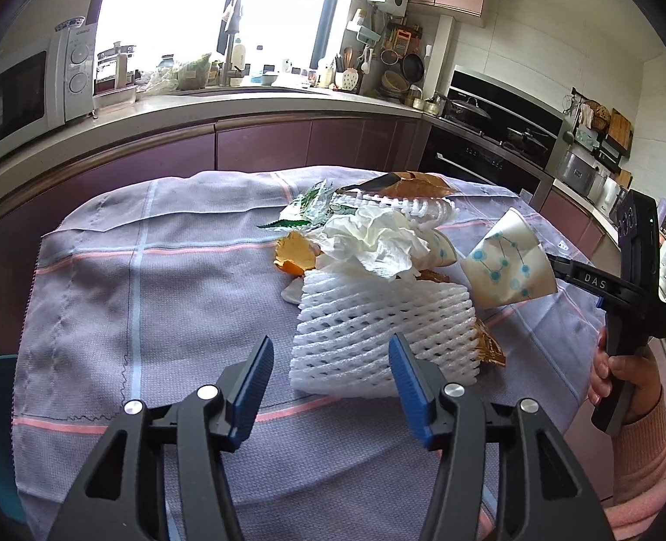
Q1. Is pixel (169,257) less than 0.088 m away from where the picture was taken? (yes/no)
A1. No.

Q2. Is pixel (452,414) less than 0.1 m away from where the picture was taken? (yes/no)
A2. Yes.

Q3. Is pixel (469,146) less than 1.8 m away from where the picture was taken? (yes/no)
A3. Yes.

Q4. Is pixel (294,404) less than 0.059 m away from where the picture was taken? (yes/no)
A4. No.

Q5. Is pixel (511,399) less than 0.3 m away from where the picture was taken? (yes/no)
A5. Yes.

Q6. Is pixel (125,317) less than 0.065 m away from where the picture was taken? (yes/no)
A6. No.

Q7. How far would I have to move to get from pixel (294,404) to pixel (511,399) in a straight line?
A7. 0.168 m.

